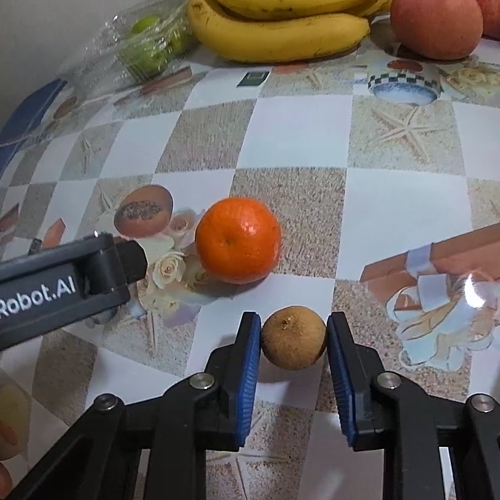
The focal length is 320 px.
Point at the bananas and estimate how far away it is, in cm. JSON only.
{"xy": [292, 4], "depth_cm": 19.0}
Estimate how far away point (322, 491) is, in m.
0.106
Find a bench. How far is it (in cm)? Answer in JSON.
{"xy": [395, 206], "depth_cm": 15.4}
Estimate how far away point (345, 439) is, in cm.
11.5
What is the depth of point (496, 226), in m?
0.136
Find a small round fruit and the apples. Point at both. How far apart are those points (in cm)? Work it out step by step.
Small round fruit: pixel (293, 338), depth: about 11.1 cm
Apples: pixel (436, 17), depth: about 15.9 cm
Offset in the image plane: about 21.2 cm
Depth offset = 15.9 - 11.1 = 4.8 cm
Straight-line distance = sqrt(offset in the image plane^2 + depth offset^2) = sqrt(21.2^2 + 4.8^2) = 21.7 cm
